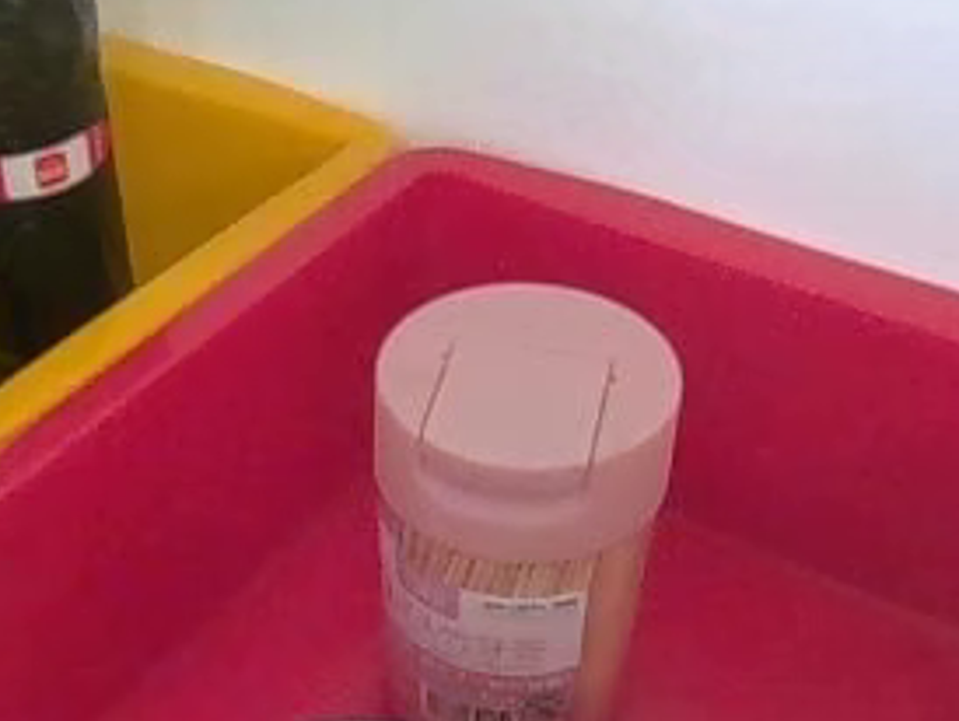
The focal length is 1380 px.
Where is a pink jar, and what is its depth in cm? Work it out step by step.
Pixel: (523, 428)
Endpoints: (383, 504), (645, 548)
Apparent size = √((645 - 383)² + (548 - 504)²) = 266 px
Actual size ≈ 4.4 cm
Distance from the camera = focal length × actual size / apparent size = 1380 × 4.4 / 266 = 22.8 cm
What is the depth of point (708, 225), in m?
0.281
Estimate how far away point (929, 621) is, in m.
0.285
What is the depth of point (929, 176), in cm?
25.5
